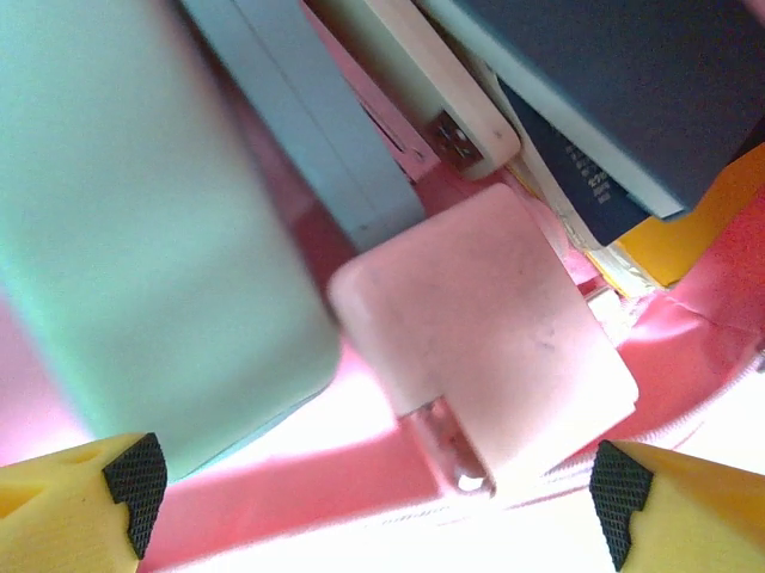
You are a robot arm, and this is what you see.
- Along the approach direction, how far must the gripper still advance to reach the mint green case located at <144, 238> in cm? Digits only.
= 4.7
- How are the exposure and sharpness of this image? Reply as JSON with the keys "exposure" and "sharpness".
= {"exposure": "overexposed in the bright areas near the bottom", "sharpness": "soft, with some blur"}
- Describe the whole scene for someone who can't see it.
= A close view from above shows several box-like items packed together, including a large mint green one, a narrow grey-blue one and a pale pink one with rounded corners. Dark navy and orange-yellow items that look like books or booklets are at the upper right. Yellow gripper fingers with black textured pads reach in from the two lower corners.
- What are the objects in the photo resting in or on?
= They are resting in what looks like a pink-red fabric bag or pouch with a zipper along its edge.
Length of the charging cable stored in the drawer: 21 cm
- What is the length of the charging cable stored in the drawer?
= The charging cable is 21 cm long.
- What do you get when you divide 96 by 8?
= It makes 12
- distance left right from fingers to the mint green case located at <144, 238> in cm?
= 6.2 left
